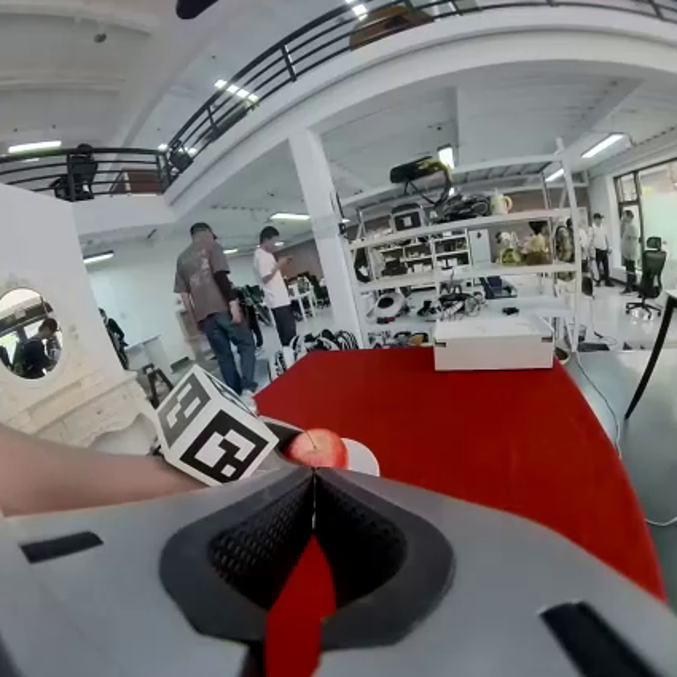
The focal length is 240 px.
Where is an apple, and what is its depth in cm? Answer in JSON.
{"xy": [314, 448], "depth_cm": 28.7}
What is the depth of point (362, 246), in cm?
208.4
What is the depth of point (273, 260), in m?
2.37
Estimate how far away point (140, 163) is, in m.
2.60
